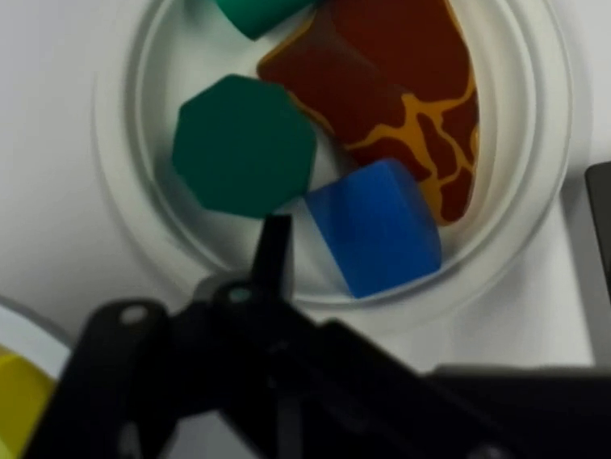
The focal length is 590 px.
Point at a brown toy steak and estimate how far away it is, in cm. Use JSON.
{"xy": [401, 38], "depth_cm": 18.7}
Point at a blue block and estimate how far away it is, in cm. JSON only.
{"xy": [377, 229], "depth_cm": 16.9}
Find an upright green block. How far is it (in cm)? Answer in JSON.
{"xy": [244, 145], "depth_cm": 16.4}
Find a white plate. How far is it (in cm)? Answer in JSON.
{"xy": [545, 112], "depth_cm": 19.3}
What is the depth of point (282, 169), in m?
0.163
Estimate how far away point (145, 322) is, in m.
0.105
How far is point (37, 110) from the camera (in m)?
0.199
